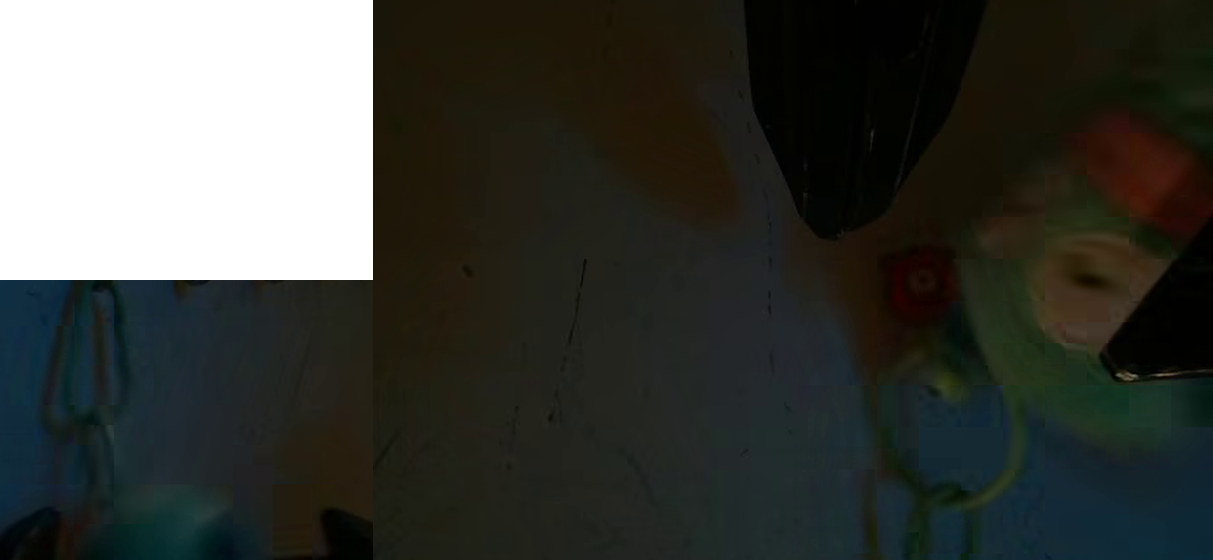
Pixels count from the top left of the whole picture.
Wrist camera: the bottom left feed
What's the distance to the spot at (346, 520) from the camera position? Use centimeters.
=> Approx. 10.6 cm
In this image, is the spot at (241, 423) over 25 cm away from the camera?
=> No
What is the depth value of the spot at (24, 357)? Use centimeters.
=> Approx. 12.3 cm
From the camera, how far is the spot at (177, 296)? Use centimeters.
=> Approx. 15.4 cm
So how much further back is the spot at (90, 424) than the spot at (28, 546), then? Use centimeters.
=> Approx. 5.3 cm
how far away is the spot at (269, 293) from the camera in this shot
Use centimeters.
=> Approx. 18.7 cm
